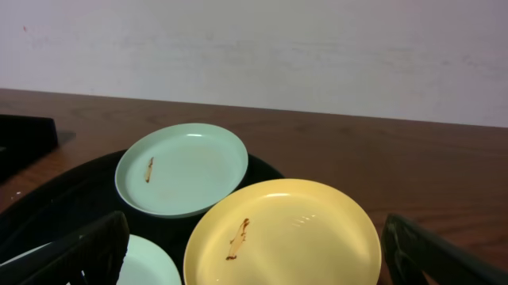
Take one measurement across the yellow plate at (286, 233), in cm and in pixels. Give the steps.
Real size ≈ 18.4 cm
Opposite edges: (194, 231), (375, 231)
Apparent size = 375 − 194 = 181 px
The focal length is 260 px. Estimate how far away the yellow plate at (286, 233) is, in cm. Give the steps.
Depth = focal length × real size ÷ apparent size = 260 × 18.4 ÷ 181 = 26.4 cm
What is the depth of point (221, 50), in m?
0.570
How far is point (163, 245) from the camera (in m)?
0.283
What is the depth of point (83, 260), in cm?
7.0
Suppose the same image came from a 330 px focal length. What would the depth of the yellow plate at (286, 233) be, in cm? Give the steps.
Depth = focal length × real size ÷ apparent size = 330 × 18.4 ÷ 181 = 33.5 cm
